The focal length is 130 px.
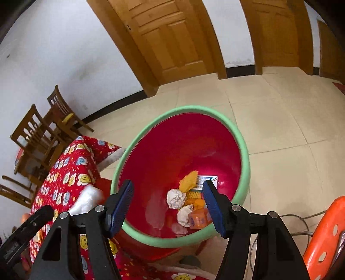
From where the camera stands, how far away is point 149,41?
3.817 feet

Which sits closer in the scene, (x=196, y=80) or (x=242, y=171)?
(x=242, y=171)

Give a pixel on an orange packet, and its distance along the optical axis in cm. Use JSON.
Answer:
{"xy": [199, 219], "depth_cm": 28.7}

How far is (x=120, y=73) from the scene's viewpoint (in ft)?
4.403

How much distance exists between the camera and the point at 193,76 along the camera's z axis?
148.6 centimetres

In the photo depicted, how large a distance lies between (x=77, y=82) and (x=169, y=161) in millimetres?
1955

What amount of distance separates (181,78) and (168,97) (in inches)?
14.87

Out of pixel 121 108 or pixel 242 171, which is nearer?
pixel 242 171

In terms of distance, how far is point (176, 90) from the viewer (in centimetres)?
142.4

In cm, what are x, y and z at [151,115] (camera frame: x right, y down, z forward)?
(-17.7, -31.9, 131.5)

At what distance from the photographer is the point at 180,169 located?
1.268 ft

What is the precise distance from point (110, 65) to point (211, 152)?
156.5cm

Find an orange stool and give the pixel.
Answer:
[323,237]

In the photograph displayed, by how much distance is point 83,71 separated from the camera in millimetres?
1288

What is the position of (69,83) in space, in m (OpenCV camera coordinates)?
(-1.500, -0.963, 1.416)

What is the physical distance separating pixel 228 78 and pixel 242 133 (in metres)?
0.778

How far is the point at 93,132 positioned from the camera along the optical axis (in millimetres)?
1733

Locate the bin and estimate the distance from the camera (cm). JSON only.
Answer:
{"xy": [194, 107], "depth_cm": 23.4}

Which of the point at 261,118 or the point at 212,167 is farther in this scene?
the point at 261,118

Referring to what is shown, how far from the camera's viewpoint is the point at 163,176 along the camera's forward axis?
36.0 cm
